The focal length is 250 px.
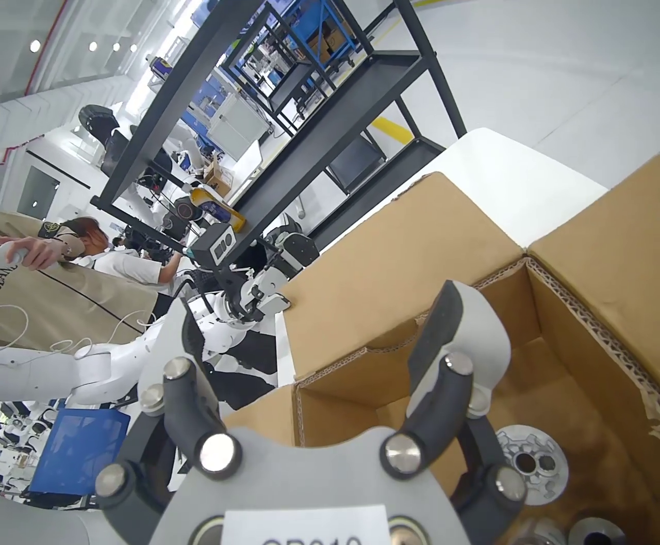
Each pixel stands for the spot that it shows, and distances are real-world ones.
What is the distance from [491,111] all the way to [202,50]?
5.058 feet

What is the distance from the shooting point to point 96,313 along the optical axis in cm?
71.3

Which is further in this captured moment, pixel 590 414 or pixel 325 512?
pixel 590 414

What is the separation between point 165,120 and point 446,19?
297.9 centimetres

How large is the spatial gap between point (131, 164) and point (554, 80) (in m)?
1.862

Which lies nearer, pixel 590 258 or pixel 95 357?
pixel 590 258

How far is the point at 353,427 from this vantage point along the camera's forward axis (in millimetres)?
277

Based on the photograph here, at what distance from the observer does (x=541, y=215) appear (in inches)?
12.61

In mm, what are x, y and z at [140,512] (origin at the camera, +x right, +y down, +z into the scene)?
(-46, 58, 57)

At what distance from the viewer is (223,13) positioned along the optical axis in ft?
1.365

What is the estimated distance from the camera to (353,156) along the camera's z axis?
68.02 inches

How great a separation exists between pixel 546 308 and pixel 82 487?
1.684 metres

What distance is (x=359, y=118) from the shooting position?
583 millimetres

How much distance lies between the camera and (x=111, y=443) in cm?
110.4

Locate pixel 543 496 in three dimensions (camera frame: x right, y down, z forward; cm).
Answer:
(16.4, 16.7, 17.1)

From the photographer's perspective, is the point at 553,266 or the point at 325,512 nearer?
the point at 325,512

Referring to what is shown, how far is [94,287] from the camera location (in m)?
0.734

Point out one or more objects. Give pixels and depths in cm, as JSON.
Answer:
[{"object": "box wall", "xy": [392, 258], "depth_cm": 24.0}]
